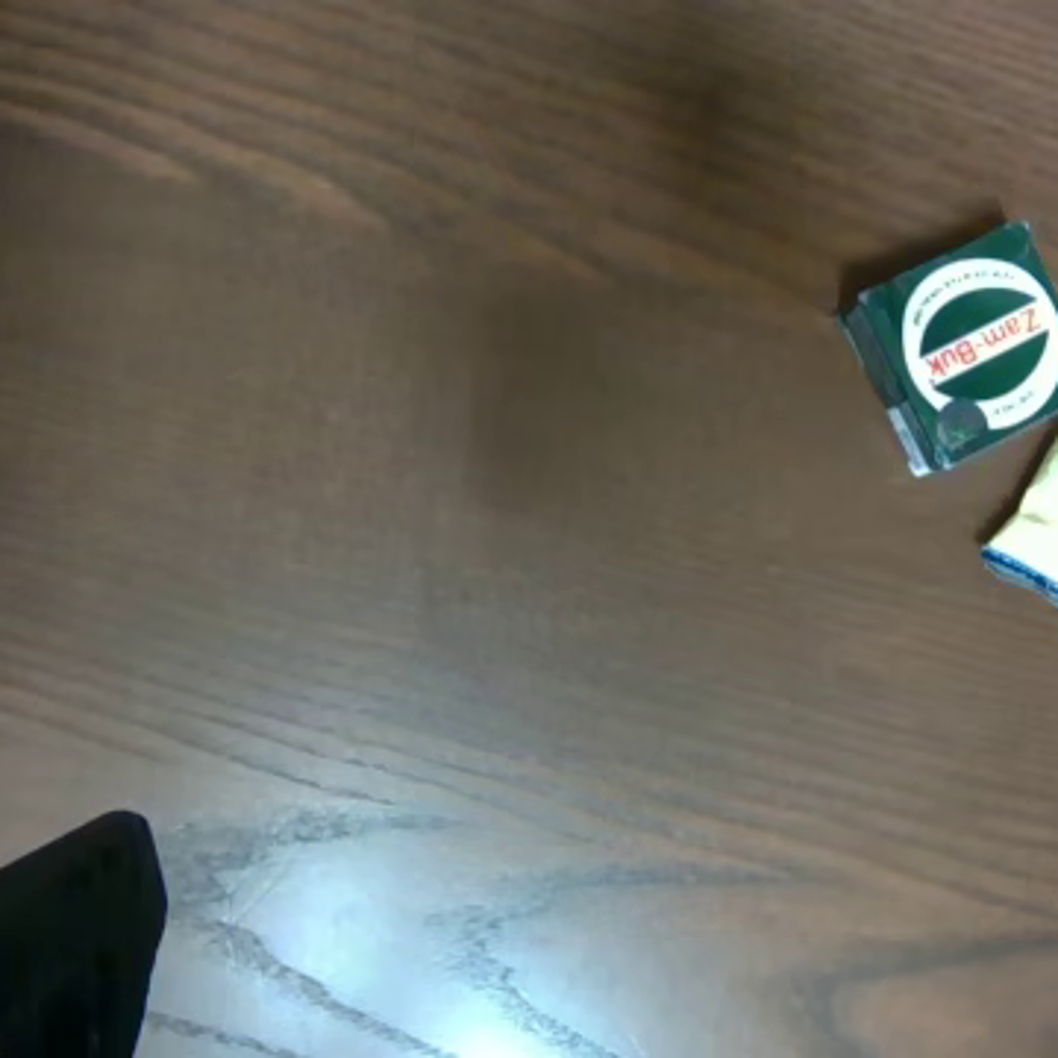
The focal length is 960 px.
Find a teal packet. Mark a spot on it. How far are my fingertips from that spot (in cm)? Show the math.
Where the fingertips would meet: at (599, 869), depth ≈ 9.5 cm
Teal packet: at (965, 333), depth ≈ 30.4 cm
Forward = object depth - fingertip depth = 30.4 - 9.5 = 20.9 cm
Right of the fingertips ≈ 11.5 cm
Down from the fingertips ≈ -9.7 cm
Distance = √(forward² + right² + down²) = √(20.9² + 11.5² + (-9.7)²) = 25.8 cm
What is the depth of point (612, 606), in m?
0.310
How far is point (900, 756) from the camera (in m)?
0.320
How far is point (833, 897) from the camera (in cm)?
31.4
